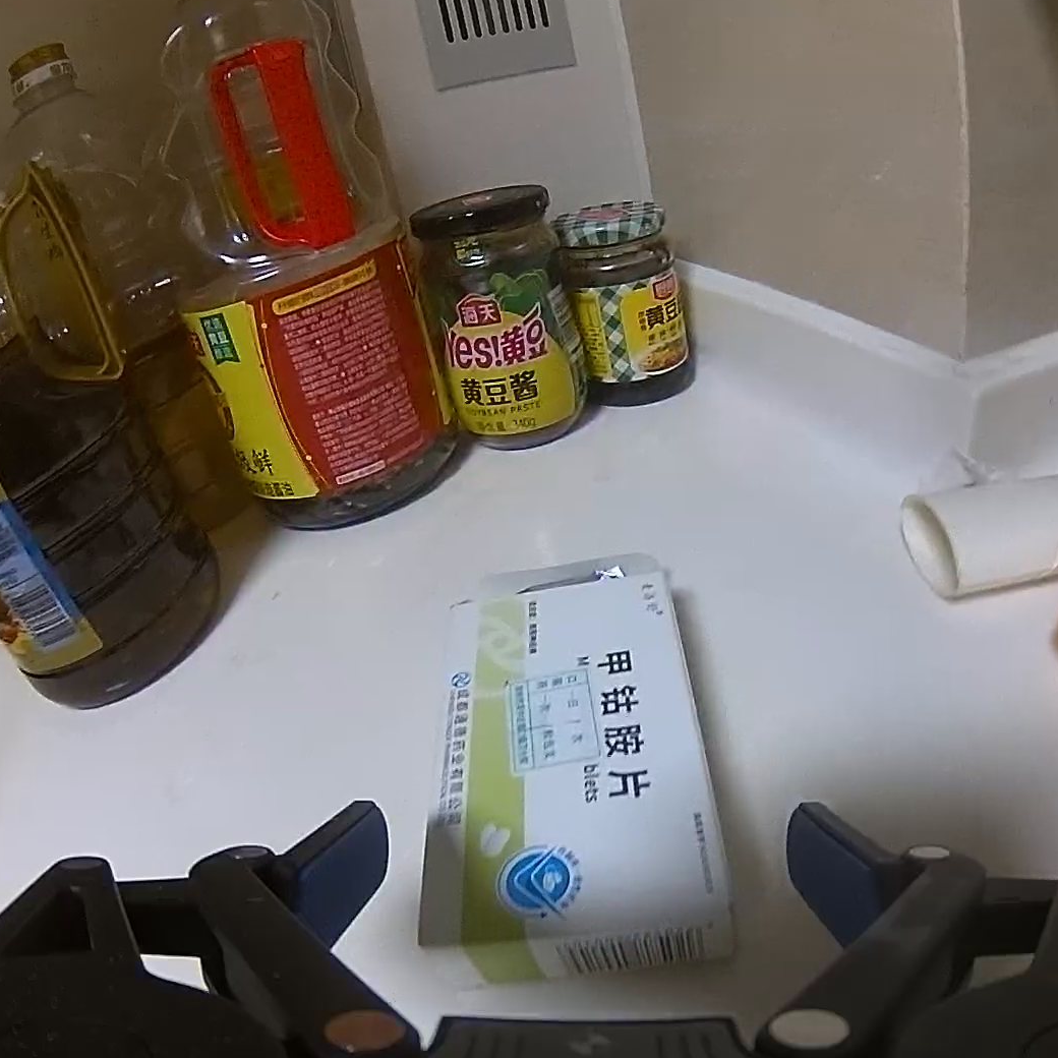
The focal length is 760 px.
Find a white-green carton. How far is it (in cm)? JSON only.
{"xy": [576, 855], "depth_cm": 16.2}
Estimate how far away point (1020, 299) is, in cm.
25.0
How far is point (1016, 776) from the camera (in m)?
0.188
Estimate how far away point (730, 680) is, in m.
0.236
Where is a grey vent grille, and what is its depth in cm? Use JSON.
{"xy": [480, 33], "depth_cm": 29.8}
